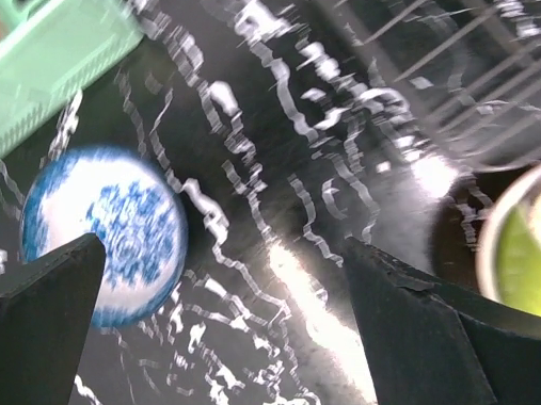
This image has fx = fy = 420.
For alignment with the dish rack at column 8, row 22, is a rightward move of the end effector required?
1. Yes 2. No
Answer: 2
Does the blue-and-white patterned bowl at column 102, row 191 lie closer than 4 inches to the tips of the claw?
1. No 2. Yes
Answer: 1
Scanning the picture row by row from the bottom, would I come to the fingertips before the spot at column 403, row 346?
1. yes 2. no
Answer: 2
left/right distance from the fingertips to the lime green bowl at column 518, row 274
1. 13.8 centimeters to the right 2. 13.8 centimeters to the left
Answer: 1
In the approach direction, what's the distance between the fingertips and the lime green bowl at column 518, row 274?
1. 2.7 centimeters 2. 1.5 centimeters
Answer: 2
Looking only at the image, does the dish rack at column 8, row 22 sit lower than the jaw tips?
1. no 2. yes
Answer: 1
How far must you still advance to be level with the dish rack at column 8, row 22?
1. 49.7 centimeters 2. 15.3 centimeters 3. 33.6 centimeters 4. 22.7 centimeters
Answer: 4
